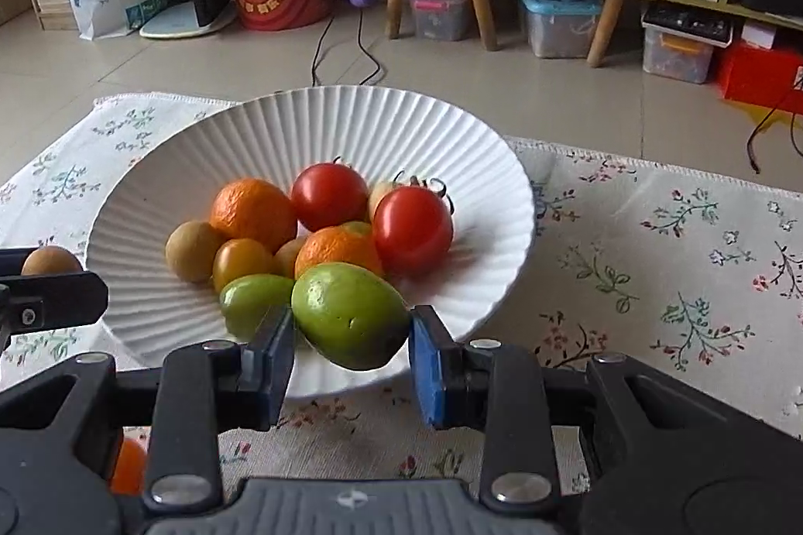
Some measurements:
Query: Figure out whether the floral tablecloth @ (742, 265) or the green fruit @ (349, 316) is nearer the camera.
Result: the green fruit
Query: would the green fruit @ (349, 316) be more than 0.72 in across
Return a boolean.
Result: true
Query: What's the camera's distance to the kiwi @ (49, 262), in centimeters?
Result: 17.6 cm
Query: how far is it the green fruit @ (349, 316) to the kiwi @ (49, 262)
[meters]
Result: 0.112 m
